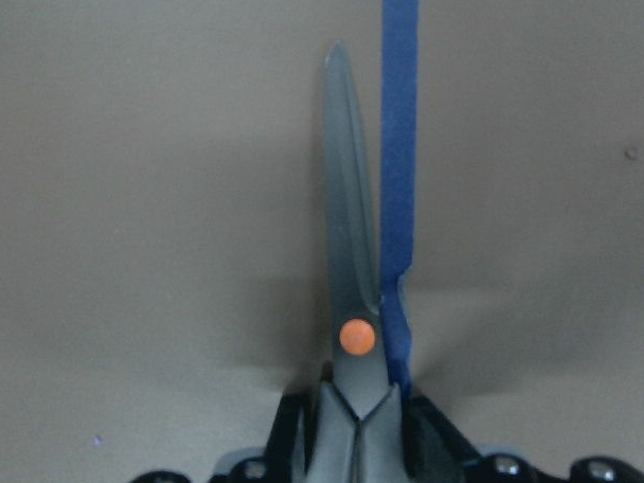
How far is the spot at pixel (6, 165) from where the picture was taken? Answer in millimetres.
144
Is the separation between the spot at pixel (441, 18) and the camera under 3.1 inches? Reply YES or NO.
NO
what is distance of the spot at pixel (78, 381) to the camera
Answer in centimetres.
15
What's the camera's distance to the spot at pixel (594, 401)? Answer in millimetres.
147
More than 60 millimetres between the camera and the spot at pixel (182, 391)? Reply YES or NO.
YES
